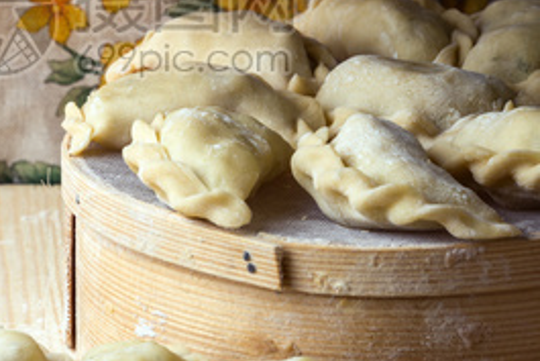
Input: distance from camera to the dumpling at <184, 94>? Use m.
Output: Roughly 0.741 meters from the viewpoint.
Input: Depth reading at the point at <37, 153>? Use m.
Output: It's roughly 0.958 meters from the lens.
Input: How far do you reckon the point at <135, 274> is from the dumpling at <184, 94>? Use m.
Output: It's about 0.076 meters.
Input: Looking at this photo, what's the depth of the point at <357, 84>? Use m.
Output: I'd say 0.741 meters.
